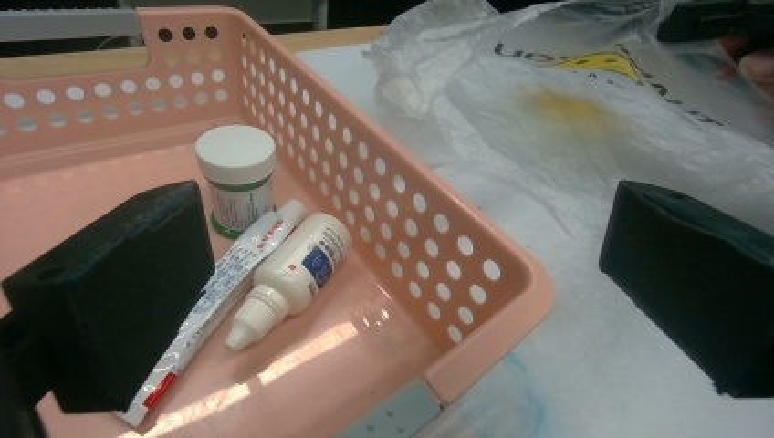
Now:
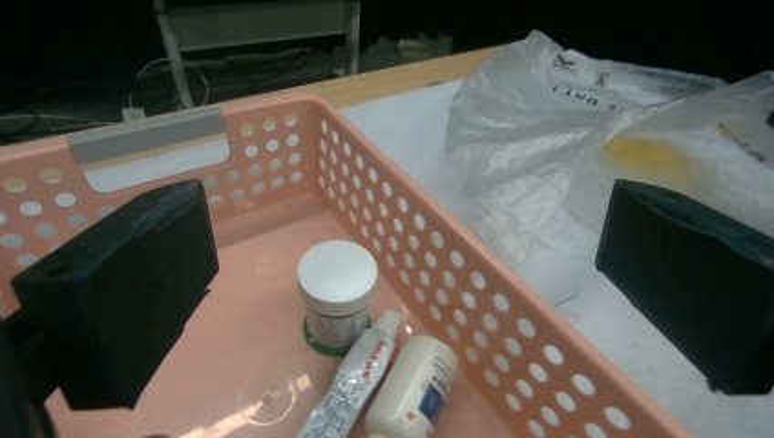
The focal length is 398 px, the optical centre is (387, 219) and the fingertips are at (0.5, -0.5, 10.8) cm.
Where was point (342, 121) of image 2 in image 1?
[259, 32]
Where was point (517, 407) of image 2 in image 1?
[400, 274]
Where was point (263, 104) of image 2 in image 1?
[182, 11]
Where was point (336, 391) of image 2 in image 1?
[230, 256]
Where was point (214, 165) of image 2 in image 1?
[131, 68]
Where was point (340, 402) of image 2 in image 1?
[232, 265]
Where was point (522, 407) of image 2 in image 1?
[404, 272]
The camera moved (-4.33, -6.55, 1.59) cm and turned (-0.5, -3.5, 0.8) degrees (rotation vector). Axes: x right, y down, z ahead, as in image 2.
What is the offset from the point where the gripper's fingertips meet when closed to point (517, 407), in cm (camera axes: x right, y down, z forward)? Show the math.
Match in image 1: (400, 274)
Lens distortion: small
With the camera's turn undone = (400, 274) rotated by (0.5, 3.5, -0.8) degrees = (425, 270)
Disparity in y = 270 − 407 = -137 px
Pixels from centre = 270 − 219 = 51 px
Depth = (focal length × move down − pixels from centre × move ahead) / disparity = (398 × (-6.55) − 51 × 1.59) / (-137) = (-2606.9 − 81.09) / (-137) = -2687.99 / (-137) = 19.6 cm
Right of the camera ≈ 6.5 cm
Down from the camera ≈ 9.4 cm
Offset = (right, down, depth) − fingertips = (6.5, 9.4, 19.6) − (0.5, -0.5, 10.8) = (6.0, 9.9, 8.8) cm
If I closed now, would that point be between the fingertips? no
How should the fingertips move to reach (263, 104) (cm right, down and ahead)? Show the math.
Match in image 1: (182, 11)
Lens distortion: small
With the camera's turn undone = (182, 11) rotated by (0.5, 3.5, -0.8) degrees = (208, 15)
Disparity in y = 15 − 104 = -89 px
Pixels from centre = 15 − 219 = -204 px
Depth = (focal length × move down − pixels from centre × move ahead) / disparity = (398 × (-6.55) − (-204) × 1.59) / (-89) = (-2606.9 − (-324.36)) / (-89) = -2282.54 / (-89) = 25.6 cm
Right of the camera = (x − centre x) × depth / focal length = (263 − 387) × 25.6 / 398 = -8.0 cm
Down from the camera = (y − centre y) × depth / focal length = (104 − 219) × 25.6 / 398 = -7.4 cm
Offset = (right, down, depth) − fingertips = (-8.0, -7.4, 25.6) − (0.5, -0.5, 10.8) = (-8.5, -6.9, 14.8) cm
If I closed now, would that point be between the fingertips? no
